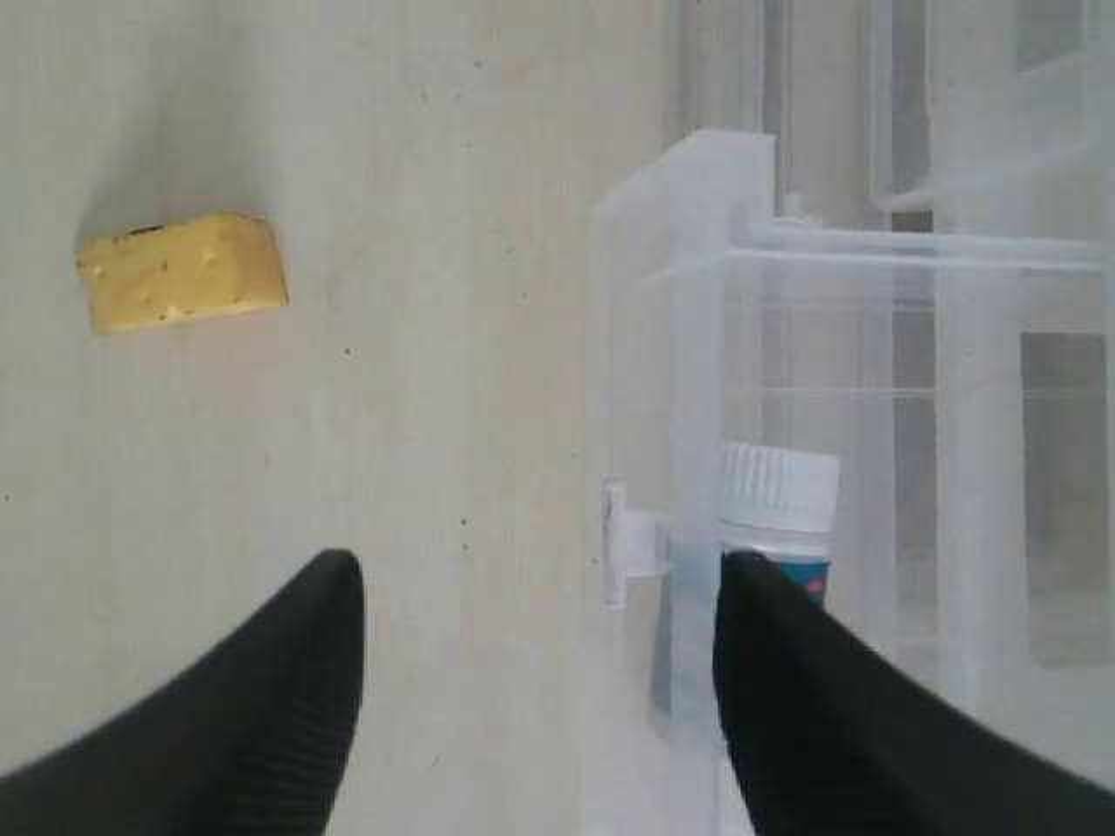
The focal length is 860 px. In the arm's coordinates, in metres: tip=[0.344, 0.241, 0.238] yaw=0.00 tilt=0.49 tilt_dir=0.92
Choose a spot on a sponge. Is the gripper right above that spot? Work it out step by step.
Sponge: at (211, 265)
Spot straight below the gripper: (357, 469)
Gap right in the picture ~ -0.056 m
Gap up in the picture ~ 0.075 m
Picture right, in the arm's axes = (cos(yaw), sin(yaw)) = (cos(0.00), sin(0.00)) = (1.000, 0.000)
Picture up, in the arm's axes = (-sin(yaw), cos(yaw)) = (0.000, 1.000)
Move = gap right * picture right + gap up * picture up = -0.056 * (1.000, 0.000) + 0.075 * (0.000, 1.000) = (-0.056, 0.075) m
New position = tip + move = (0.344, 0.241) + (-0.056, 0.075) = (0.288, 0.316) m
Distance to move = sqrt((-0.056)**2 + 0.075**2) = 0.094 m
Lined up (within 0.02 m)? 0.094 >= 0.02, so no
